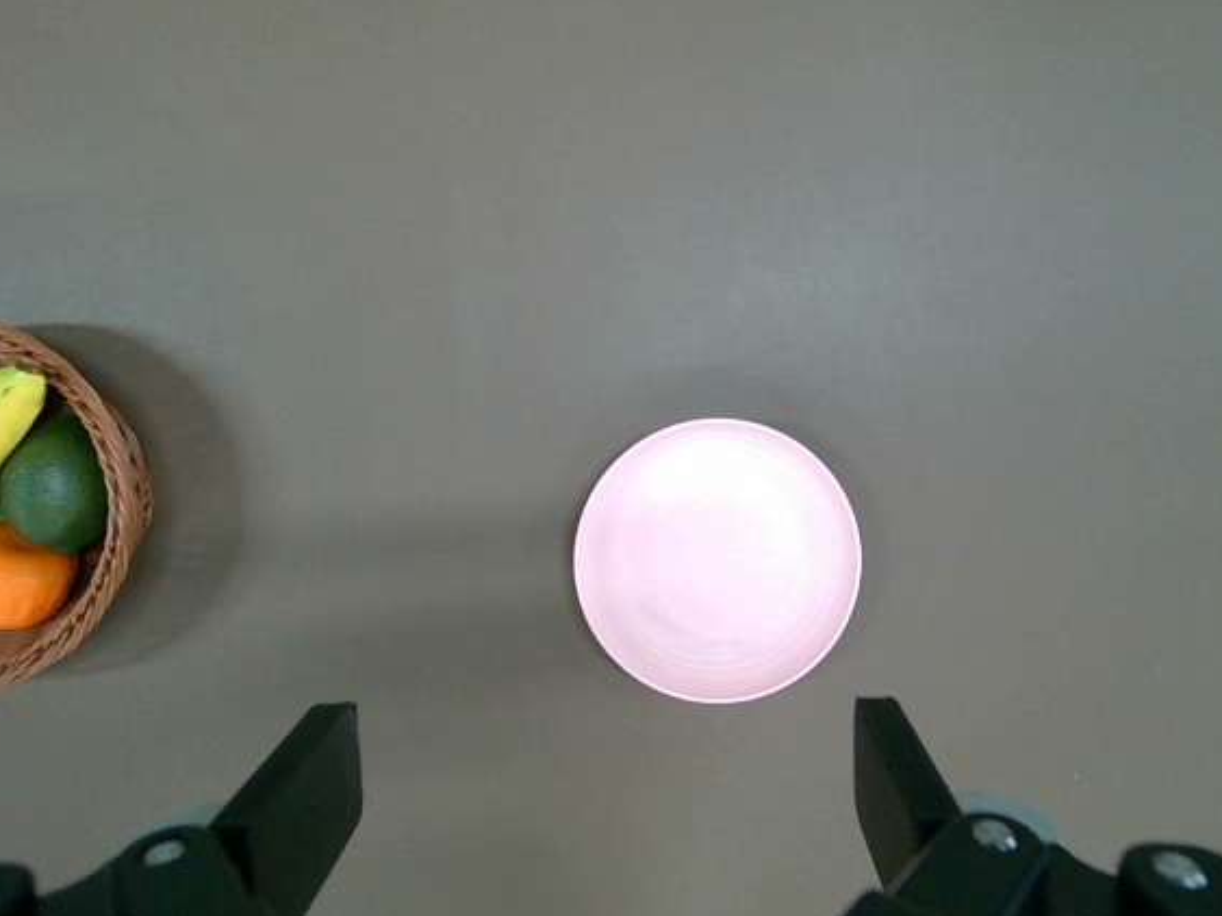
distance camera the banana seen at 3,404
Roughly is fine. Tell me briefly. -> 512 mm from the camera.
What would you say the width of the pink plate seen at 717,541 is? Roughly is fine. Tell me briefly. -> It measures about 198 mm.
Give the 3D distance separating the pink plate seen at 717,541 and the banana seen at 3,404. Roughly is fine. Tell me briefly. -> It's about 462 mm.
